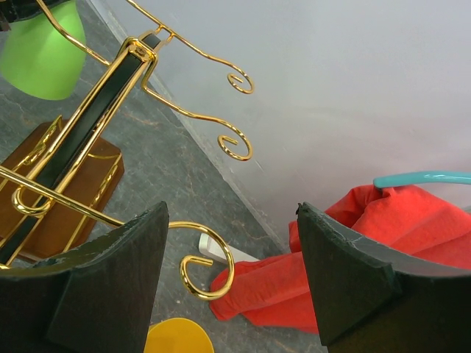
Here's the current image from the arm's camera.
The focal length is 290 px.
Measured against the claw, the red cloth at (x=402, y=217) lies right.
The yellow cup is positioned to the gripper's left.
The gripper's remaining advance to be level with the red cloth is 6 centimetres.
